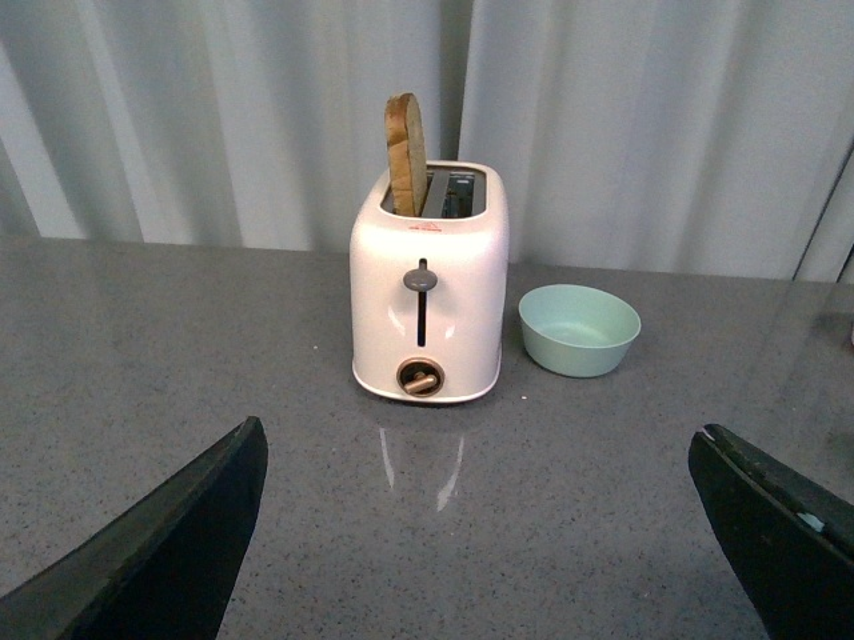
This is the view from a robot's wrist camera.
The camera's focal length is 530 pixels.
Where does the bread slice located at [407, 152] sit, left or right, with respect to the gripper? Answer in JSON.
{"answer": "left"}

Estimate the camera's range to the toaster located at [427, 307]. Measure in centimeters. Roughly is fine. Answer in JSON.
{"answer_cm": 40}

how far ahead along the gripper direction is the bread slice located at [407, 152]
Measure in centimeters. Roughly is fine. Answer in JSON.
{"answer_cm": 37}

